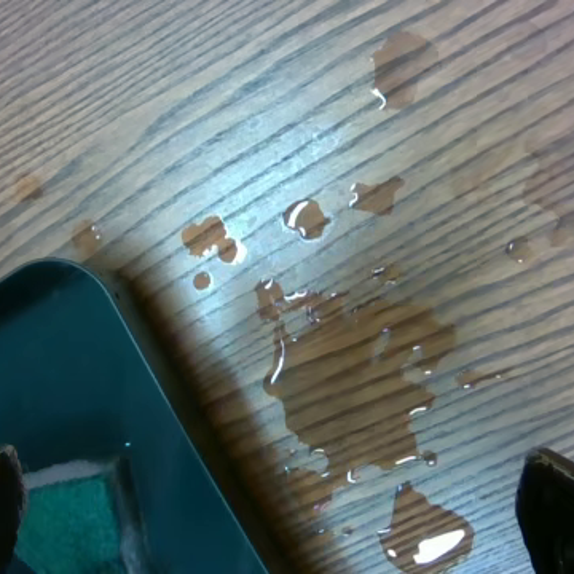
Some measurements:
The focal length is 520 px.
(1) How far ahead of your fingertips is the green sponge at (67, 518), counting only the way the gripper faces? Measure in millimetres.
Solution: Around 77 millimetres
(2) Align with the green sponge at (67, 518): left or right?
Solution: Left
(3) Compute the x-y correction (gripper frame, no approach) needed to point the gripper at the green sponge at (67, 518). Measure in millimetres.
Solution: Left 81 millimetres; down 100 millimetres
